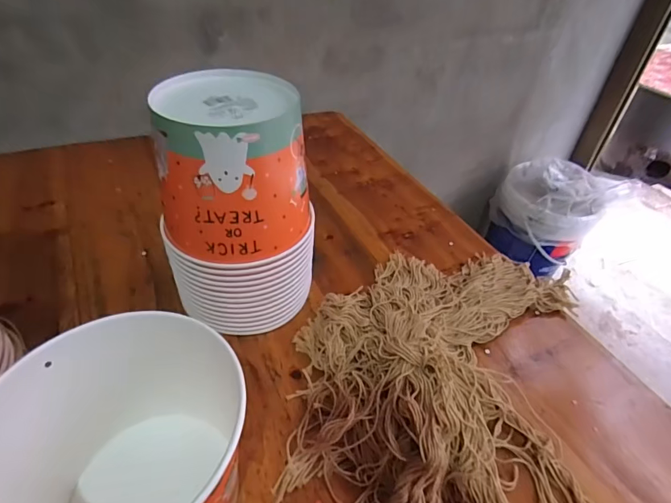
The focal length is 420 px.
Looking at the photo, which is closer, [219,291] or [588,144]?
[219,291]

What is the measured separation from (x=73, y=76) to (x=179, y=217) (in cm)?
51.4

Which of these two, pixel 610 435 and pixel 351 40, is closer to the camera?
pixel 610 435

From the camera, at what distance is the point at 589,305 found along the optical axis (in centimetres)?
145.4

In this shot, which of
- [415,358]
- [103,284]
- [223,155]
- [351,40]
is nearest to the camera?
[223,155]

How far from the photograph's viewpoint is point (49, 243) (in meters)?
0.559

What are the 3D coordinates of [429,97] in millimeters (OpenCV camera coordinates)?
(249, -409, 1112)

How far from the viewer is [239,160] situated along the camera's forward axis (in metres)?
0.344

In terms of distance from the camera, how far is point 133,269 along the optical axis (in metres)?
0.534

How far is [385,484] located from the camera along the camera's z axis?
35.2 centimetres

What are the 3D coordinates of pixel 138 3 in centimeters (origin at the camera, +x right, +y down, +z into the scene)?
(-33.3, -41.9, 70.5)

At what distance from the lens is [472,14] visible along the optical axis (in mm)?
1028

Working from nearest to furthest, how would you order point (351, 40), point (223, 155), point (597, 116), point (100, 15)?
point (223, 155) → point (100, 15) → point (351, 40) → point (597, 116)

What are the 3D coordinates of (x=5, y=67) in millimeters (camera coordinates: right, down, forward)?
(-526, -294, 666)

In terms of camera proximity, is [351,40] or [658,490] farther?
[351,40]

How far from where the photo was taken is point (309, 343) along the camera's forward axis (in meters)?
0.456

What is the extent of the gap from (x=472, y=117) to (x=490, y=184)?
308 mm

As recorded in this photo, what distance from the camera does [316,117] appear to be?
91.2cm

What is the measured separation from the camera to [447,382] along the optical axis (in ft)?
1.249

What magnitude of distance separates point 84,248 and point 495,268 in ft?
1.783

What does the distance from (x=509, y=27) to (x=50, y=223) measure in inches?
45.73

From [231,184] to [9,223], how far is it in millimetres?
429

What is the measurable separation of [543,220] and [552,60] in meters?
0.483
